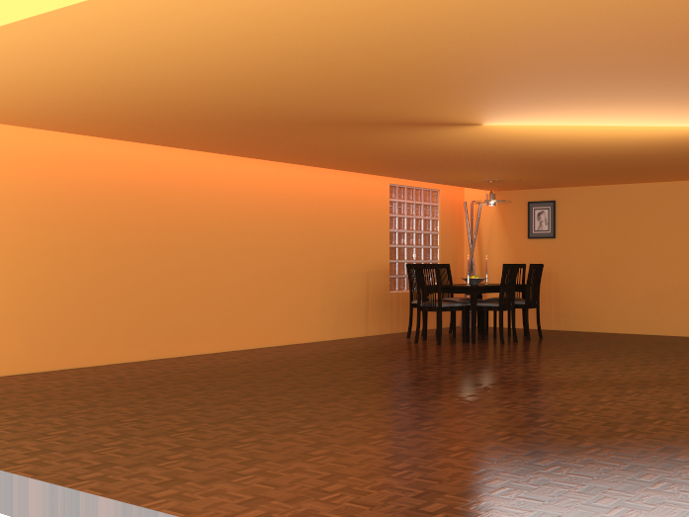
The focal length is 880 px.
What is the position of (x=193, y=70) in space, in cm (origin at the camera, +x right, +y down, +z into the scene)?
(-72, -89, 418)

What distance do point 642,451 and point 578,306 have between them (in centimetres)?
680

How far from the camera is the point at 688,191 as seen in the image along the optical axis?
377 inches

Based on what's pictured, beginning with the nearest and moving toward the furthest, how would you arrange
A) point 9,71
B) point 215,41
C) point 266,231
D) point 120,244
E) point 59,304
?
point 215,41
point 9,71
point 59,304
point 120,244
point 266,231

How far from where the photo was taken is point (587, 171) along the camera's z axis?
340 inches

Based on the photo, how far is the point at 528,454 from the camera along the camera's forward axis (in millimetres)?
3658

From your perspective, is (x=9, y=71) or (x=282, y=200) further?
(x=282, y=200)

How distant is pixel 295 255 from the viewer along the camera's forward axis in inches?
343

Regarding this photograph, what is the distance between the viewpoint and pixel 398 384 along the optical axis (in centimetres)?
581

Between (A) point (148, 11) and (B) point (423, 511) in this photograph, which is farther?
(A) point (148, 11)

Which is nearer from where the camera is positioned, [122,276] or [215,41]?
[215,41]

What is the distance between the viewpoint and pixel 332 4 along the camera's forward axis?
3.10m

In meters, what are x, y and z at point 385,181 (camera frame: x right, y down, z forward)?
(0.46, -0.87, 9.93)

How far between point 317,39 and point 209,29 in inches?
17.4

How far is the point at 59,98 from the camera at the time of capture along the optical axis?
4.89 meters

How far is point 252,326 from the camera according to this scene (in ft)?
27.0

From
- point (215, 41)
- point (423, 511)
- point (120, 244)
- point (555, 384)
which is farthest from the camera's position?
point (120, 244)

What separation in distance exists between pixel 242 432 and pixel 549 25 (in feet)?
7.47

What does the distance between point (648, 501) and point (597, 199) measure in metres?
7.69

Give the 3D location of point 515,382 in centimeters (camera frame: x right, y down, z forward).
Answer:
(116, 84, 590)

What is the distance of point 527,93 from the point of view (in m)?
4.70

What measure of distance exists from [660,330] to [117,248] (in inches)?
239

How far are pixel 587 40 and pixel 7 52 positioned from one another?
2.47 m
